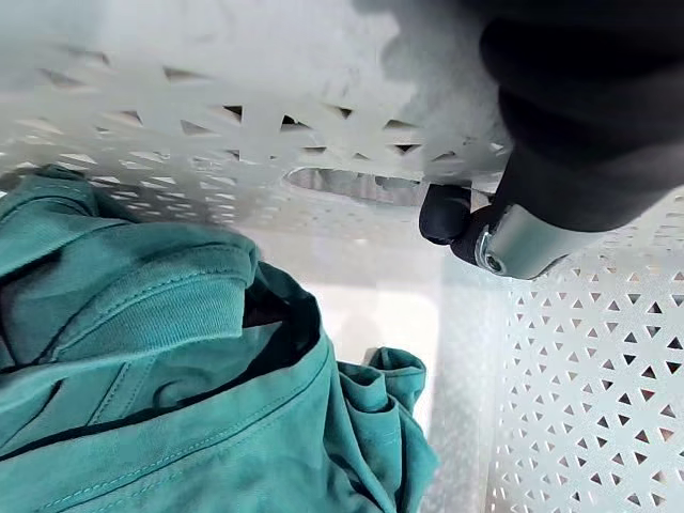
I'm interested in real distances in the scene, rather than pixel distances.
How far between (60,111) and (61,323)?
0.195 feet

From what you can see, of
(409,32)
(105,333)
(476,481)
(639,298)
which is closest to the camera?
(409,32)

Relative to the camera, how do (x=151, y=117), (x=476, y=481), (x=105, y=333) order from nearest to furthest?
1. (x=151, y=117)
2. (x=105, y=333)
3. (x=476, y=481)

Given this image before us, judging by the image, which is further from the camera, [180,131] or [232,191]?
[232,191]

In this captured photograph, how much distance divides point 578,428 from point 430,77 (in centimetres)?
24.8

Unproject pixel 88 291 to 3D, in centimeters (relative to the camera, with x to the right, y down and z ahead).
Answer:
(-7.5, 0.8, 9.2)

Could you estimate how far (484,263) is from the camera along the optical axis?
0.279 ft

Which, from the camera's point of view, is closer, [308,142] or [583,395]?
[308,142]

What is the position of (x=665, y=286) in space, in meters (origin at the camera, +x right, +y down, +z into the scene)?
(0.184, 0.013, 0.187)

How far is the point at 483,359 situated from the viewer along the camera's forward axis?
0.264 meters

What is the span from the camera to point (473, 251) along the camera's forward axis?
3.41 inches

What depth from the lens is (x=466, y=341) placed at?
0.834 ft

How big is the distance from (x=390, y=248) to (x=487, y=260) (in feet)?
0.531

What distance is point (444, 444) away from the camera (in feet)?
0.802

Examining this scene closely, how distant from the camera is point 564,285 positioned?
225 millimetres

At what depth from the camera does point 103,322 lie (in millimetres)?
89

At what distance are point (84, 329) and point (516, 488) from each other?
285 mm

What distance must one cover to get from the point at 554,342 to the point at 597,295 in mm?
46

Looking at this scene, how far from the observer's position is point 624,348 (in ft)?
0.650

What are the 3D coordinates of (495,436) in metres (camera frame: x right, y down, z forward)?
(0.118, 0.141, 0.264)

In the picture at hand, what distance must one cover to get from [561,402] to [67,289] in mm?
271

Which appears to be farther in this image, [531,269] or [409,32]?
[531,269]

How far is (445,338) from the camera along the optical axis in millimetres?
247
